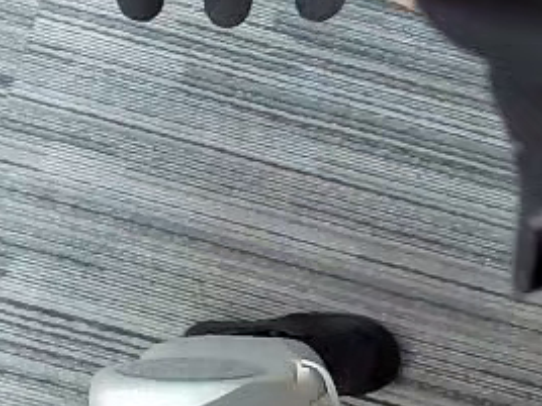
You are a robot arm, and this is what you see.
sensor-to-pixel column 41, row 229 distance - 0.544 m
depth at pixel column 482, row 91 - 0.620 m
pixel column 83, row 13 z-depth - 0.564 m
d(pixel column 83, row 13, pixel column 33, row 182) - 0.172 m
